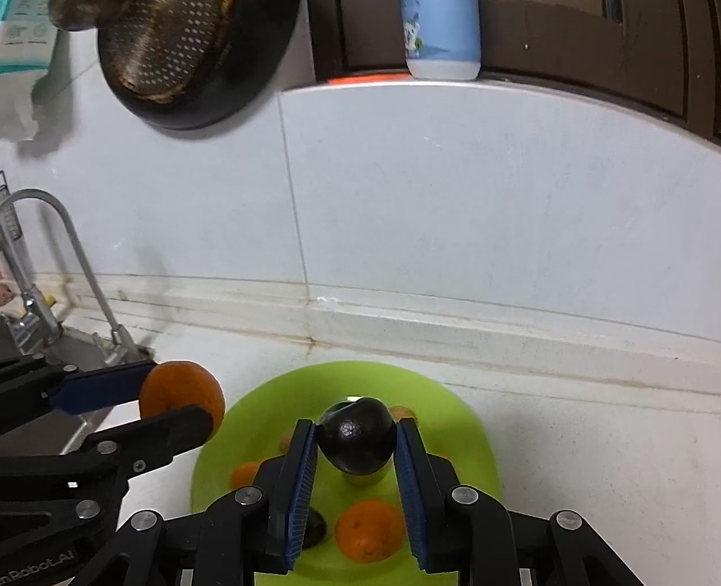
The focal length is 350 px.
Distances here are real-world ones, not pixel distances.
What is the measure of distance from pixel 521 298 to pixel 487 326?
41 mm

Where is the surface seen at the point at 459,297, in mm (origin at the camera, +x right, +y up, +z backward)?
(88, -3, -306)

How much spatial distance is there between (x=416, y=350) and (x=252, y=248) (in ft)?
0.623

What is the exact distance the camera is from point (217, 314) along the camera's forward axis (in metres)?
0.388

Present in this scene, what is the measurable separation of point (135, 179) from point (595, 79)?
47.6 cm

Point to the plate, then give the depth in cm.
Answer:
(465, 427), 24.1 cm

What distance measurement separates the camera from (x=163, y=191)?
0.330 m

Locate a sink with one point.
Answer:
(24, 353)

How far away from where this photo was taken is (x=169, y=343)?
38.3 cm

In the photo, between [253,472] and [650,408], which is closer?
[253,472]

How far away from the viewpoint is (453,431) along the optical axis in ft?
0.795

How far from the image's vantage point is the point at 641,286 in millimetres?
239

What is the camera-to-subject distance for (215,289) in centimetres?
38.4

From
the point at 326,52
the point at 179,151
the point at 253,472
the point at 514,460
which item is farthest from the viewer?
the point at 179,151

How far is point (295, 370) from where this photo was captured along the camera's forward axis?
0.987 ft

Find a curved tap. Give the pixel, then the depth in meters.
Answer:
(80,253), 0.282 meters

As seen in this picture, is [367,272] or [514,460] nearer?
[514,460]

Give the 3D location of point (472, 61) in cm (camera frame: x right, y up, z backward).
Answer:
(8.3, 17.6, -21.4)

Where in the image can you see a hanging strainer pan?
[190,26]

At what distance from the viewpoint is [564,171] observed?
0.722ft

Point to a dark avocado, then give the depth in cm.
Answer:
(357,441), 10.3 cm

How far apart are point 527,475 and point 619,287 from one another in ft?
0.584

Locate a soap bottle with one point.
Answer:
(439, 9)
